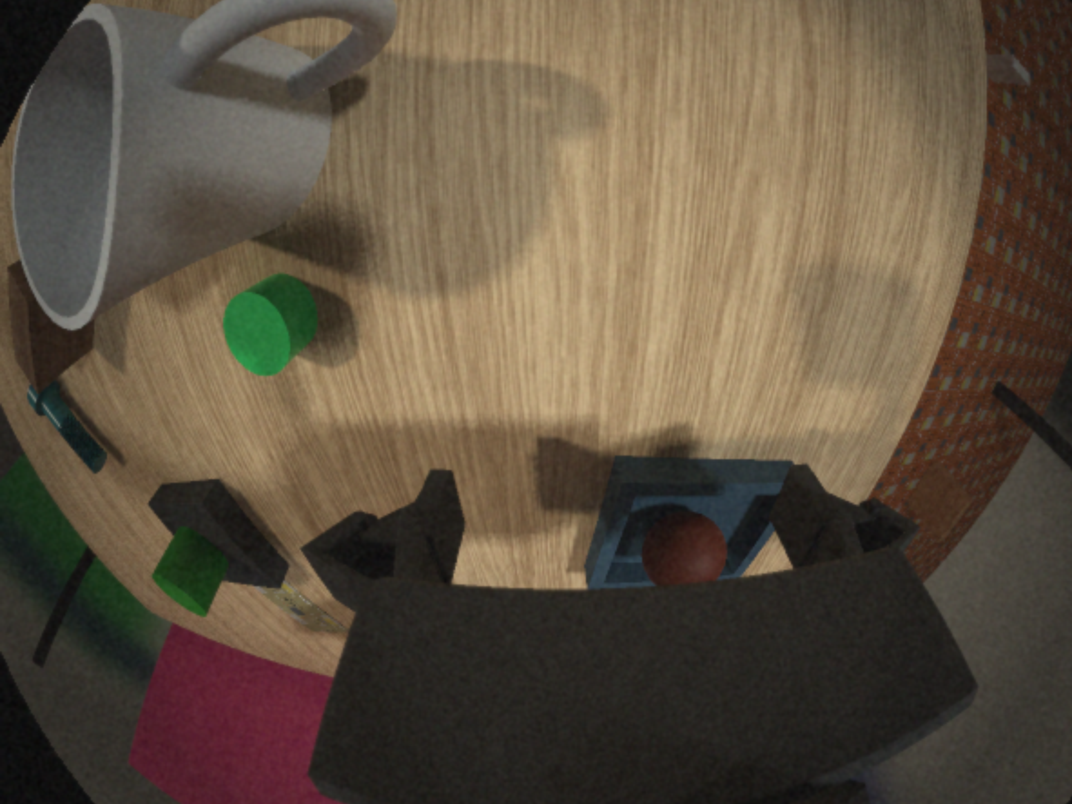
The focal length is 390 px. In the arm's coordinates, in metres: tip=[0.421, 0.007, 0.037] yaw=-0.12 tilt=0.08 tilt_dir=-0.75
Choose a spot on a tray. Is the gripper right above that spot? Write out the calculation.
Tray: at (681, 480)
Going straight down, the gripper lands at: (609, 424)
Error right in the picture: about 0.028 m
Error up in the picture: about -0.019 m
Picture right, in the arm's axes = (cos(yaw), sin(yaw)) = (cos(-0.12), sin(-0.12)) = (0.993, -0.120)
Picture up, in the arm's axes = (-sin(yaw), cos(yaw)) = (0.120, 0.993)
Move = error right * picture right + error up * picture up = 0.028 * (0.993, -0.120) + (-0.019) * (0.120, 0.993) = (0.026, -0.022) m
Goal = tip + move = (0.421, 0.007) + (0.026, -0.022) = (0.447, -0.015) m
Length of the move = sqrt(0.026^2 + (-0.022)^2) = 0.034 m
Lined up (within 0.02 m)? 0.034 >= 0.02, so no
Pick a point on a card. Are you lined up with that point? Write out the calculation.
Card: at (302, 608)
Going straight down, the gripper lands at: (609, 424)
Error right in the picture: about -0.232 m
Error up in the picture: about -0.179 m
Picture right, in the arm's axes = (cos(yaw), sin(yaw)) = (cos(-0.12), sin(-0.12)) = (0.993, -0.120)
Picture up, in the arm's axes = (-sin(yaw), cos(yaw)) = (0.120, 0.993)
Move = error right * picture right + error up * picture up = -0.232 * (0.993, -0.120) + (-0.179) * (0.120, 0.993) = (-0.252, -0.150) m
Goal = tip + move = (0.421, 0.007) + (-0.252, -0.150) = (0.169, -0.143) m
Length of the move = sqrt((-0.252)^2 + (-0.150)^2) = 0.293 m
Lined up (within 0.02 m)? 0.293 >= 0.02, so no
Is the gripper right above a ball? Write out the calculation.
Ball: at (684, 549)
Going straight down, the gripper lands at: (609, 424)
Error right in the picture: about 0.030 m
Error up in the picture: about -0.043 m
Picture right, in the arm's axes = (cos(yaw), sin(yaw)) = (cos(-0.12), sin(-0.12)) = (0.993, -0.120)
Picture up, in the arm's axes = (-sin(yaw), cos(yaw)) = (0.120, 0.993)
Move = error right * picture right + error up * picture up = 0.030 * (0.993, -0.120) + (-0.043) * (0.120, 0.993) = (0.025, -0.046) m
Goal = tip + move = (0.421, 0.007) + (0.025, -0.046) = (0.446, -0.039) m
Length of the move = sqrt(0.025^2 + (-0.046)^2) = 0.052 m
Lined up (within 0.02 m)? 0.052 >= 0.02, so no
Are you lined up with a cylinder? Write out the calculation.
Cylinder: at (271, 323)
Going straight down, the gripper lands at: (609, 424)
Error right in the picture: about -0.112 m
Error up in the picture: about 0.057 m
Picture right, in the arm's axes = (cos(yaw), sin(yaw)) = (cos(-0.12), sin(-0.12)) = (0.993, -0.120)
Picture up, in the arm's axes = (-sin(yaw), cos(yaw)) = (0.120, 0.993)
Move = error right * picture right + error up * picture up = -0.112 * (0.993, -0.120) + 0.057 * (0.120, 0.993) = (-0.104, 0.070) m
Goal = tip + move = (0.421, 0.007) + (-0.104, 0.070) = (0.317, 0.077) m
Length of the move = sqrt((-0.104)^2 + 0.070^2) = 0.125 m
Lined up (within 0.02 m)? 0.125 >= 0.02, so no
